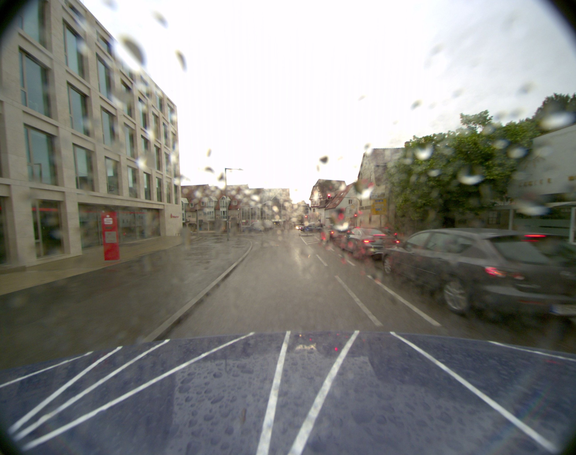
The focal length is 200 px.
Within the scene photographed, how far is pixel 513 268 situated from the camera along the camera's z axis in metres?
2.95

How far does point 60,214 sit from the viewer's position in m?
12.1

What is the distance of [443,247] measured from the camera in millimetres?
4245

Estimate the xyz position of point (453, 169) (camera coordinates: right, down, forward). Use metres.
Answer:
(12.26, -4.52, 15.09)

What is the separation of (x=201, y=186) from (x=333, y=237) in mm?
56704

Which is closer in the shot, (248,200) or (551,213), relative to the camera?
(551,213)

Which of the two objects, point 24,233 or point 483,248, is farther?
point 24,233

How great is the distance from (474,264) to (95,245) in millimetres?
25902

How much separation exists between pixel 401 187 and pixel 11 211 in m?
26.3

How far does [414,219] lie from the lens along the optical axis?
1712 cm

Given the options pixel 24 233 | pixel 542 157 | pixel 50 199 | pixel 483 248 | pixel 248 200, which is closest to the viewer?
pixel 483 248

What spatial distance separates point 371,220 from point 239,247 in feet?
71.8

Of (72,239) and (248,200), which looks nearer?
(72,239)

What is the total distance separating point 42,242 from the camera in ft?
36.2

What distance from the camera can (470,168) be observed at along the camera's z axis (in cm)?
1429

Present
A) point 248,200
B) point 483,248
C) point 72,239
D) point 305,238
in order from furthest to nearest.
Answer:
point 248,200
point 305,238
point 72,239
point 483,248

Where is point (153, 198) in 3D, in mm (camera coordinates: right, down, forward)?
(-15355, -3517, 22861)

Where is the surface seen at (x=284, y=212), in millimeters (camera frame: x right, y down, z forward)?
(-1262, -4903, 58966)

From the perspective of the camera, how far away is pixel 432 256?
14.2 feet

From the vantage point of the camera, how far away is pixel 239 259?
1000 cm

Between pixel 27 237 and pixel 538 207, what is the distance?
30179 mm

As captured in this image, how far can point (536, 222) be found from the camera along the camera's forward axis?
547 inches

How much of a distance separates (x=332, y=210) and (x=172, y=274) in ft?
174
